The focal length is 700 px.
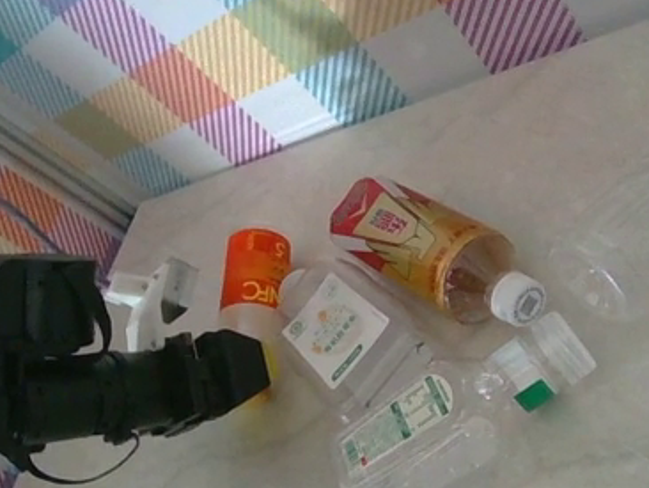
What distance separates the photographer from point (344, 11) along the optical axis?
609mm

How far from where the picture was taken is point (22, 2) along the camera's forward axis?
0.704 metres

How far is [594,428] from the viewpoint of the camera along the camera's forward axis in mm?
382

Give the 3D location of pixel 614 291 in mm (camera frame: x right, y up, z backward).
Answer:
(172, -29, -411)

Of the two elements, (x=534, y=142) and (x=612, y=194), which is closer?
(x=612, y=194)

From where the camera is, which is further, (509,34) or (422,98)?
(422,98)

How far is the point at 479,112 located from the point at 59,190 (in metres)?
0.619

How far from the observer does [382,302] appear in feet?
1.539

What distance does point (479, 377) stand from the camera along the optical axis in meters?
0.388

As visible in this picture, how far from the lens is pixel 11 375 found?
1.377 ft

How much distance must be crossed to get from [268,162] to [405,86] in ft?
0.660

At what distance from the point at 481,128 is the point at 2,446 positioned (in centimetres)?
42.4

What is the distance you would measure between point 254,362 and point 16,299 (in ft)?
0.573

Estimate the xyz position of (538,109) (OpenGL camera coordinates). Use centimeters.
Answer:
(16.8, 10.5, -54.9)

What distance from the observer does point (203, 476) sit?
578mm

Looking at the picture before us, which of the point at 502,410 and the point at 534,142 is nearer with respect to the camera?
the point at 502,410

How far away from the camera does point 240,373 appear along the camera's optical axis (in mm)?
507

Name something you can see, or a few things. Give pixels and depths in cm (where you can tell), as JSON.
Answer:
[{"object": "crushed green-capped bottle", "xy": [430, 433], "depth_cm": 38.0}, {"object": "clear white-labelled bottle", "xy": [343, 329]}]
